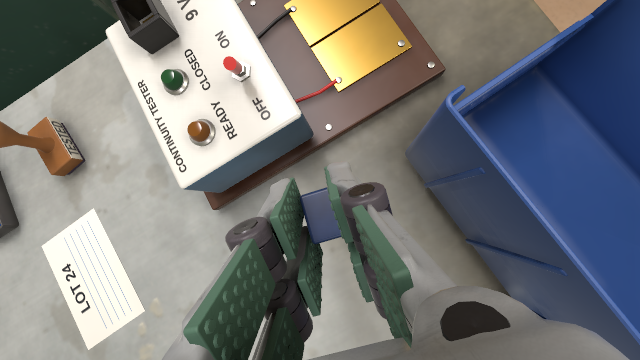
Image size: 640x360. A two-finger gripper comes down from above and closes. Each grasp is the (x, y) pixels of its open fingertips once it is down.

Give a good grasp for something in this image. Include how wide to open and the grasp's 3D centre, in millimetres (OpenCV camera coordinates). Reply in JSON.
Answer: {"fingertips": [[183, 122], [223, 143]], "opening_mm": 37, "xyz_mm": [-88, -35, 192]}

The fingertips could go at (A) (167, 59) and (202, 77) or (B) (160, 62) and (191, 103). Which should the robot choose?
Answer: B

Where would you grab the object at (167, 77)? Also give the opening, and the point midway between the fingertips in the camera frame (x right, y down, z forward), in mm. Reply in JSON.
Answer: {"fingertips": [[158, 73], [195, 91]], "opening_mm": 37, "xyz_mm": [-112, -76, 199]}

